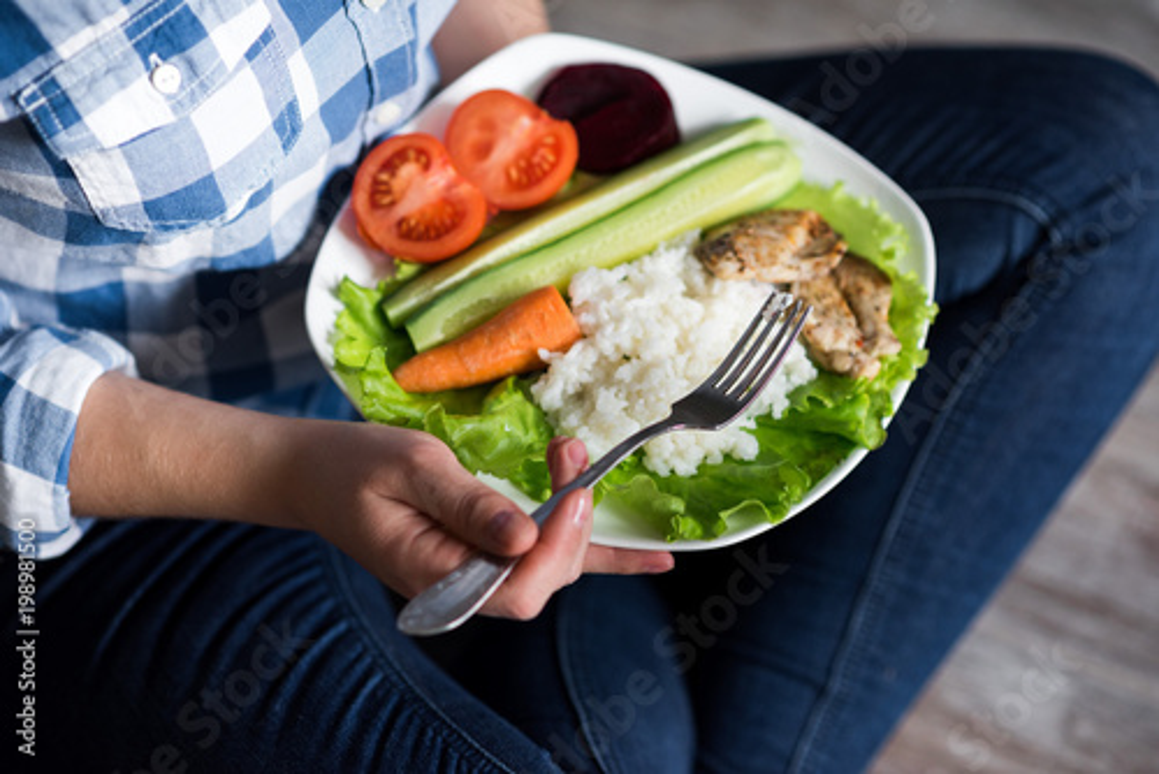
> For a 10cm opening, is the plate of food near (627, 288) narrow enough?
No.
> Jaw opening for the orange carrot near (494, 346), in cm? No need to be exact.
Just about 2cm.
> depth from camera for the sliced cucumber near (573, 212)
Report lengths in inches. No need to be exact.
It's about 21in away.
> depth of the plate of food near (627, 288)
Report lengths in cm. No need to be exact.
Around 51cm.
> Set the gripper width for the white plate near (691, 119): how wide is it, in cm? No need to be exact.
Around 24cm across.
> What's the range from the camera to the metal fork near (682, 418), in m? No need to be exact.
Approximately 0.47m.
